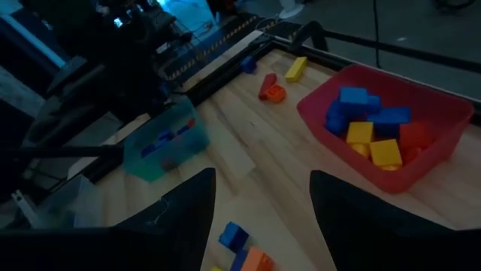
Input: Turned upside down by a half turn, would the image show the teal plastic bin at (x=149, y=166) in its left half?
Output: no
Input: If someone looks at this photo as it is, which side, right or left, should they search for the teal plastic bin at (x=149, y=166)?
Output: left
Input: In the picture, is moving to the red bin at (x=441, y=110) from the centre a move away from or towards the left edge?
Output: away from
